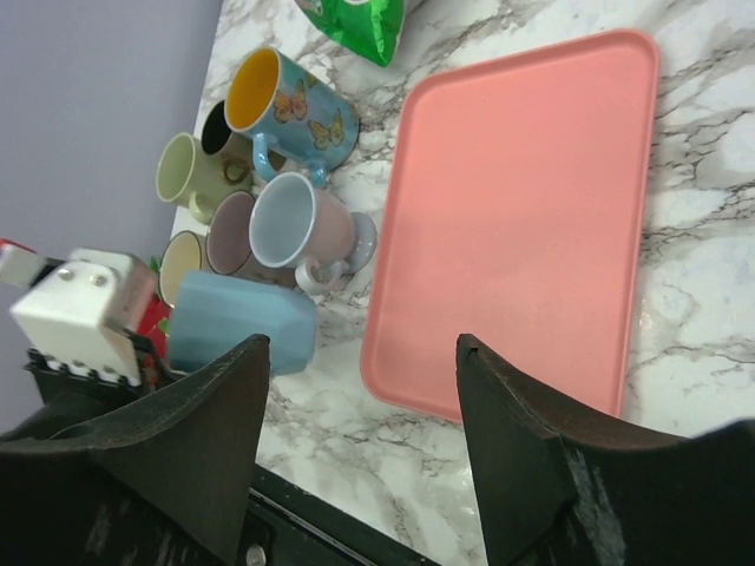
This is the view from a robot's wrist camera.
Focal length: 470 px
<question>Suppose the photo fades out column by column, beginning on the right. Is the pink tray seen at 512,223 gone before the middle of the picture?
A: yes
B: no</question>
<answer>A</answer>
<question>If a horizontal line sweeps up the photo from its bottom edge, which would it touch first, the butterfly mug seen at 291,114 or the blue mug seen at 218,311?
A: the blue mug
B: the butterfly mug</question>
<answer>A</answer>
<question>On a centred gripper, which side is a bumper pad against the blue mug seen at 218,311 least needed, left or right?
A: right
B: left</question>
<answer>A</answer>
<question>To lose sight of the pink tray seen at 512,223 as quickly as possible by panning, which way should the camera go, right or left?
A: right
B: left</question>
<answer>B</answer>
